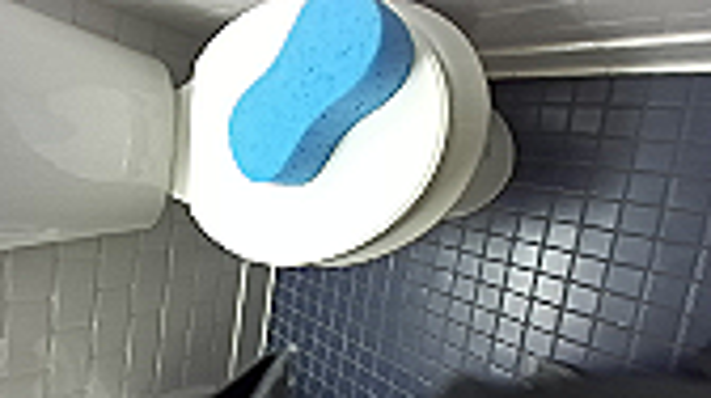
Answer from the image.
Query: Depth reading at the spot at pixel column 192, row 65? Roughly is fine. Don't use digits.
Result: Eighty-eight centimetres
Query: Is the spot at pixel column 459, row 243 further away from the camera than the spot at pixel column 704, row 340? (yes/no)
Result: Yes
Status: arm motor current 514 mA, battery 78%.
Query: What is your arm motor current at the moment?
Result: 514 mA
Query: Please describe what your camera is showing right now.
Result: A blue sponge rests on the closed white lid of a toilet, with a dark tiled floor and lighter tiled walls around it.
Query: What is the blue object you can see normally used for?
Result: It is normally used for wiping and scrubbing surfaces clean.
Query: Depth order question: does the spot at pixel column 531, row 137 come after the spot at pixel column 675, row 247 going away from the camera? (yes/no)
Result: Yes
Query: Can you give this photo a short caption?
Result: Sponge on a closed toilet lid
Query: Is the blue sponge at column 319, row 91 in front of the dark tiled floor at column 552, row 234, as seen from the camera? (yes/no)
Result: Yes
